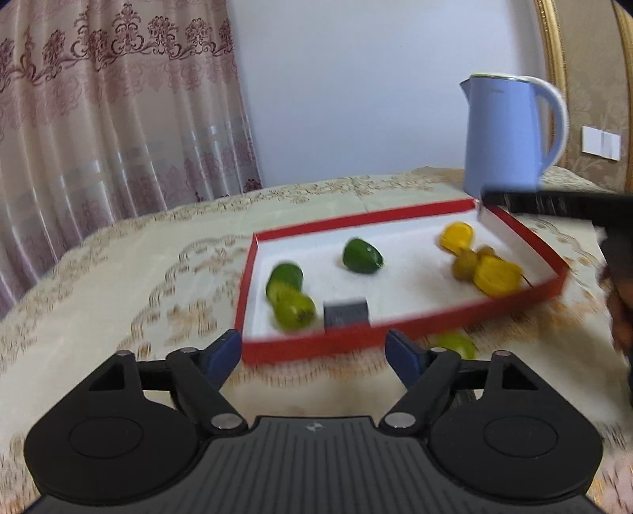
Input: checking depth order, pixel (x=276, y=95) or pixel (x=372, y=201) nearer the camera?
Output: Pixel (x=372, y=201)
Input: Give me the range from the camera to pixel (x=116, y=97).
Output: 0.714m
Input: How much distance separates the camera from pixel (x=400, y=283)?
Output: 0.291m
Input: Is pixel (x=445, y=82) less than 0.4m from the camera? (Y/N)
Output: N
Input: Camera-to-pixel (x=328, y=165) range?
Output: 1.252m
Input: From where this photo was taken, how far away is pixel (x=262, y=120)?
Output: 1.226m
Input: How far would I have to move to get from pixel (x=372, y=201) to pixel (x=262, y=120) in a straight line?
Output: 0.963m
